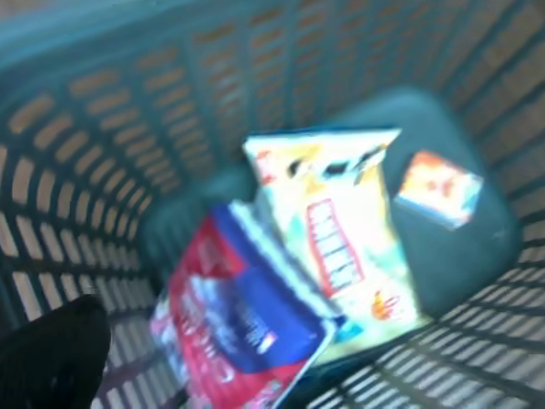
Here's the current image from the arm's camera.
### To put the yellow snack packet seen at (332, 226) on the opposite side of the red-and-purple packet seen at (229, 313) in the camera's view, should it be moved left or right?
left

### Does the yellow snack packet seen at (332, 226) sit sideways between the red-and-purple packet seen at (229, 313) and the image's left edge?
no

